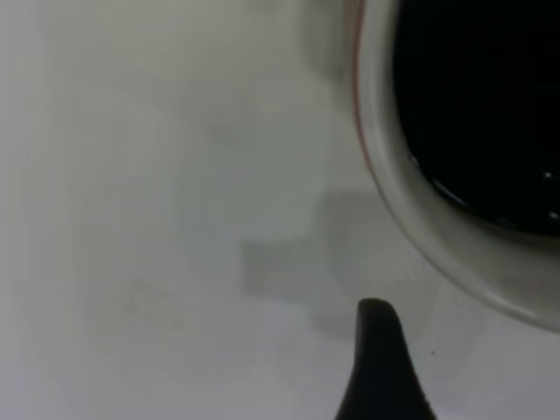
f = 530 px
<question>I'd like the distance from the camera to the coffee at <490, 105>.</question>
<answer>About 16.6 cm from the camera.</answer>
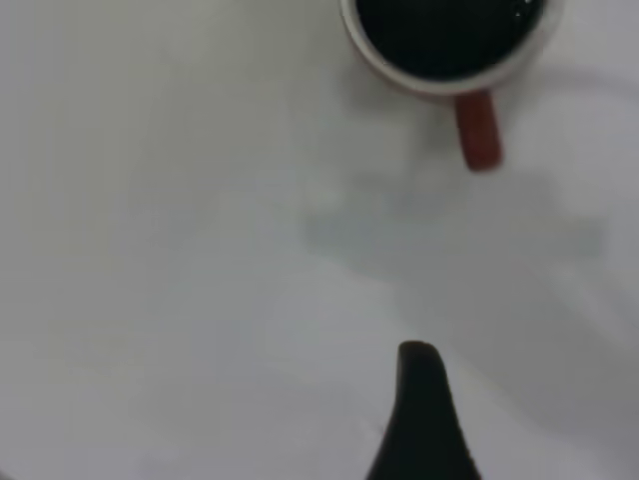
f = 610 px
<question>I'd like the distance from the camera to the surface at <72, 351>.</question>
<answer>About 44.1 cm from the camera.</answer>
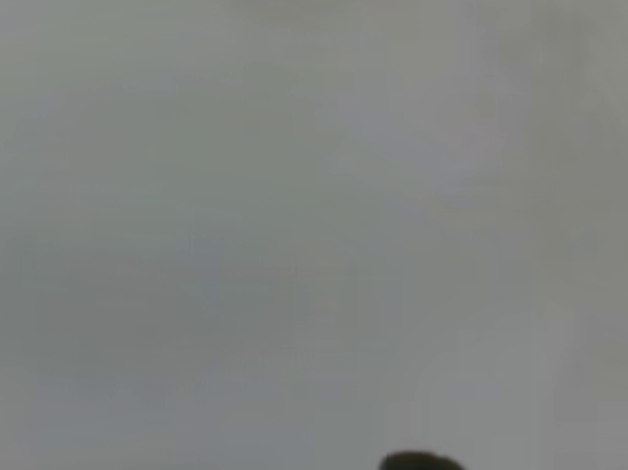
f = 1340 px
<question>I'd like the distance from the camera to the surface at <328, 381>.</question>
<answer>About 50.1 cm from the camera.</answer>
